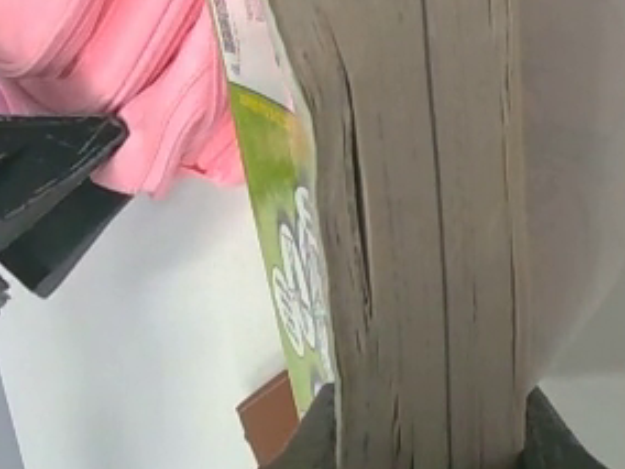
Prompt: Let me know the depth of the book at column 399, row 203. Give it in millimetres. Reply in plain English.
Response: It's about 100 mm away.

Prompt: Let me know the depth of point column 210, row 386. Give it in millimetres. Reply in plain English.
Response: It's about 483 mm away.

Prompt: Let me know the depth of point column 183, row 203. Give it in millimetres. Reply in plain English.
Response: It's about 472 mm away.

Prompt: Let me know the depth of point column 108, row 329. Give it in millimetres. Reply in plain English.
Response: It's about 592 mm away.

